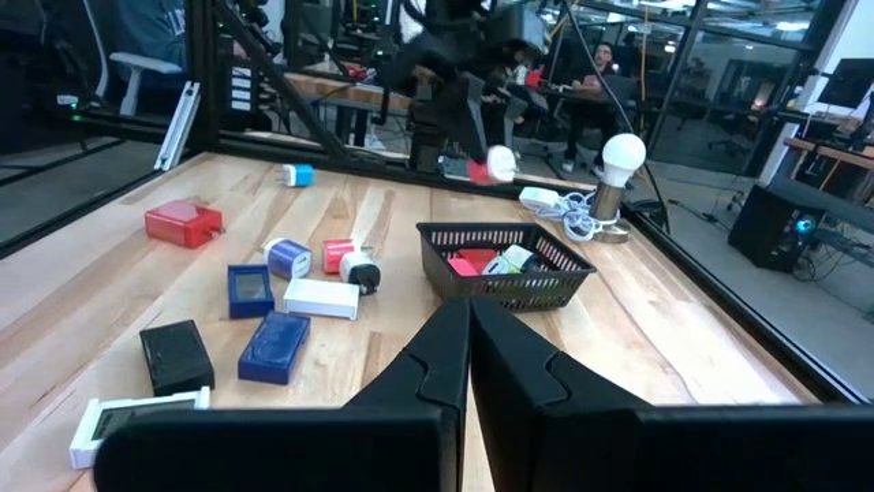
> For an observer way out past the red charger block at (183,224) and the blue block at (265,362), facing the camera, which would be the background object, the blue block at (265,362) or the red charger block at (183,224)?
the blue block
> Someone says the red charger block at (183,224) is nearer to the camera than the blue block at (265,362). Are they right?
no
> If I slice the image with a vertical cut through the gripper, which piece, left or right, would not contain the blue block at (265,362)?
right
> Pushing the blue block at (265,362) from its right side in the image, would it travel toward the middle or the edge of the photo?
the edge
> For the shortest reach from an image edge to the red charger block at (183,224), should the arm enter from the right or left edge?
left
> In a NumPy image array indexed as img[row, col] with row 0 at the top, is the row index of the red charger block at (183,224) smaller than that of the blue block at (265,362)?
yes
